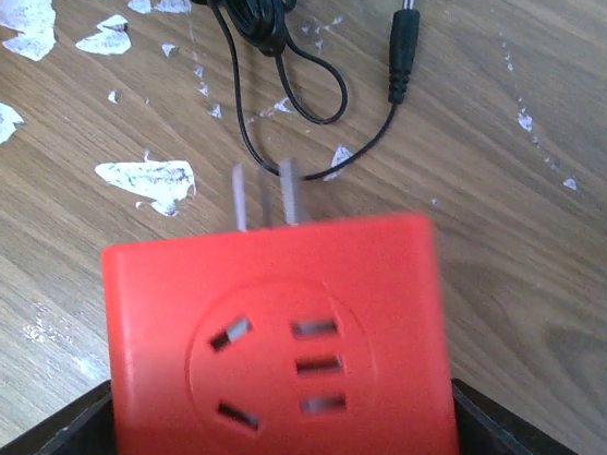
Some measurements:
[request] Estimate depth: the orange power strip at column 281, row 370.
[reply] 7.1 centimeters
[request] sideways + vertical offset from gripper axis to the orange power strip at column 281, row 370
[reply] 0.1 centimeters left / 2.4 centimeters up
